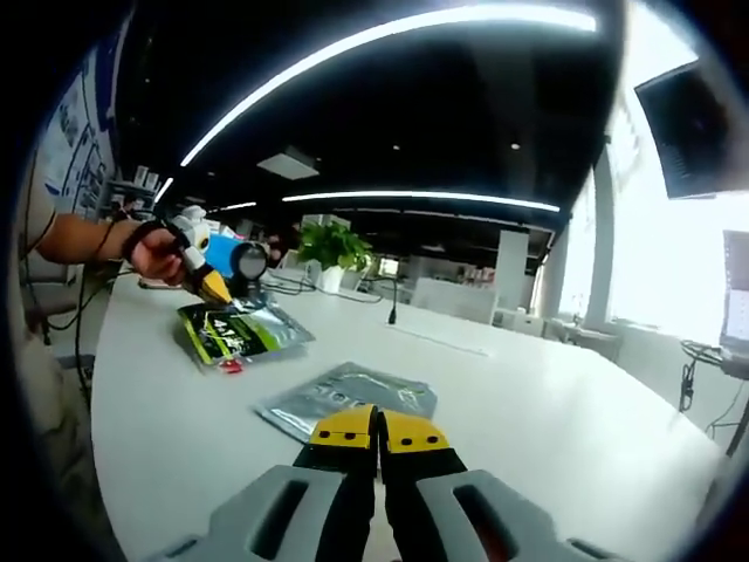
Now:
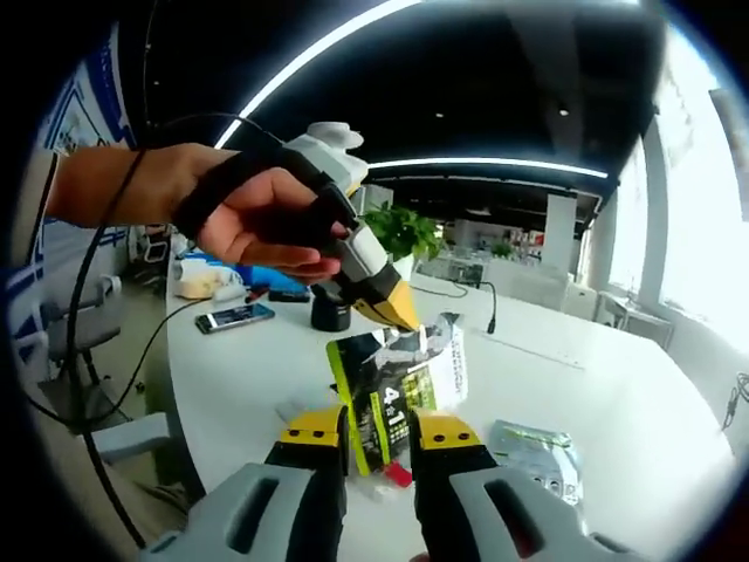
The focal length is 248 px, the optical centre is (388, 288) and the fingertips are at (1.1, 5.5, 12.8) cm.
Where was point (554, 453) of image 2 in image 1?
[399, 393]
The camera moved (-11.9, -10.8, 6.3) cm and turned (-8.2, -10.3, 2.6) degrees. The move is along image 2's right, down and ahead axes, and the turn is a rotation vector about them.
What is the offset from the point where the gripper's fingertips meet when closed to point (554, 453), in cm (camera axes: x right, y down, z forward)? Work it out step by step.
In image 1: (399, 393)
Lens distortion: too large to triangulate
Estimated depth ≈ 17.5 cm
Right of the camera ≈ 17.7 cm
Down from the camera ≈ 17.7 cm
Offset = (right, down, depth) - fingertips = (17.7, 17.7, 17.5) - (1.1, 5.5, 12.8) = (16.6, 12.2, 4.7) cm
Would closing now pinch that exact spot? no
